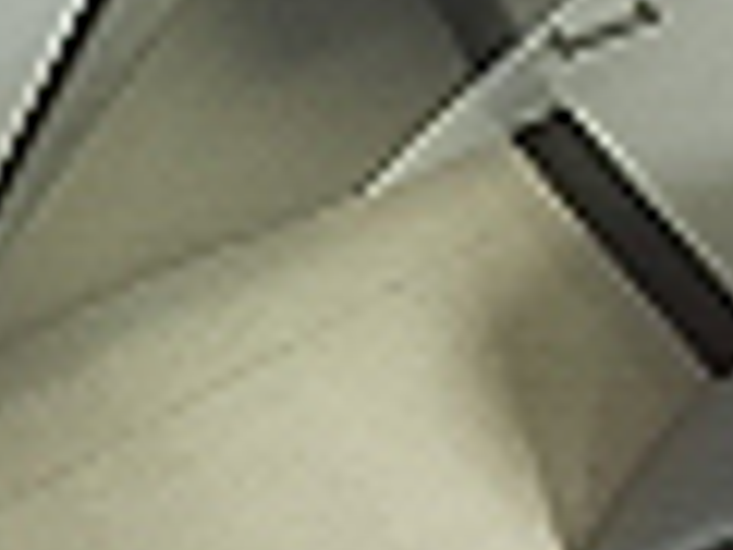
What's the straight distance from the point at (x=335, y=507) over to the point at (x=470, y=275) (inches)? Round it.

18 inches

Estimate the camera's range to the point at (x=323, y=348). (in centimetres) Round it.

131 centimetres or so.

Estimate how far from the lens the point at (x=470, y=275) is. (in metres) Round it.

I'd estimate 1.53 metres.

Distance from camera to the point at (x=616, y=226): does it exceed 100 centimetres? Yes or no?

yes

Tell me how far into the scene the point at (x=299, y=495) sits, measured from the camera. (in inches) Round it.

Estimated at 47 inches.

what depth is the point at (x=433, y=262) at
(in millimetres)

About 1504 millimetres.

